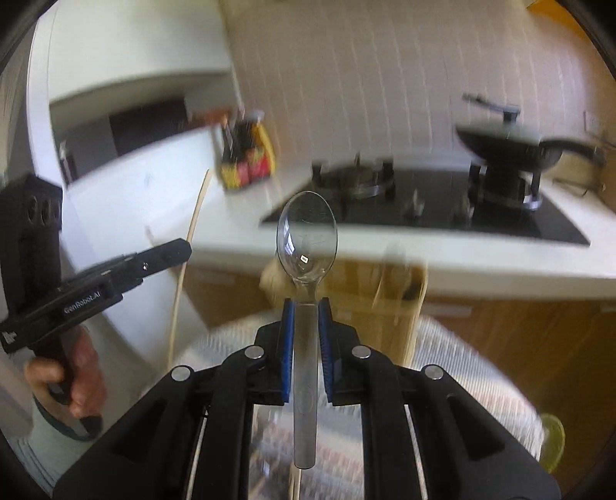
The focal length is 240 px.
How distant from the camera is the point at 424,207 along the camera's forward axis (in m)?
0.425

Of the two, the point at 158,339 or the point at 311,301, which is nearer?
the point at 311,301

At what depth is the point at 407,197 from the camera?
1.567ft

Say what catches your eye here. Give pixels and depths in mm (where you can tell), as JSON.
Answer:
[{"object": "pan", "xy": [512, 146]}, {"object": "striped mat", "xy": [462, 369], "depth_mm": 245}, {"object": "tan slotted utensil basket", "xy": [385, 304], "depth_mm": 211}, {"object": "clear plastic spoon", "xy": [307, 235]}]

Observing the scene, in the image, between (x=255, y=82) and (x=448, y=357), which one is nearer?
(x=448, y=357)

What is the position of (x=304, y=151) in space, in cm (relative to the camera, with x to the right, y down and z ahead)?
(-0.9, -40.1, 89.9)

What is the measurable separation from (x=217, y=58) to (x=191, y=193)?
59.2cm

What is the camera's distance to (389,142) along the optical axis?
29.45 inches

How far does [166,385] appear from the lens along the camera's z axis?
0.197 feet

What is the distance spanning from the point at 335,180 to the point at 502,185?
432mm

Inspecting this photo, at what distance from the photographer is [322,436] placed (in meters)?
0.227

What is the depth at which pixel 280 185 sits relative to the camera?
0.739 meters

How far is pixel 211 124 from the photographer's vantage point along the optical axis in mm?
759

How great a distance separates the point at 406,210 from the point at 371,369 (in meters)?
0.394

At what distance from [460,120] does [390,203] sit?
1.627 feet

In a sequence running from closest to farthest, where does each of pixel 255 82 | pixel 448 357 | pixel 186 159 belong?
pixel 448 357
pixel 186 159
pixel 255 82

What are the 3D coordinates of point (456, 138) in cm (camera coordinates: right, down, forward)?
(51.4, -38.6, 62.8)

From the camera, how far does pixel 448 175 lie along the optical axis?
56.8 centimetres
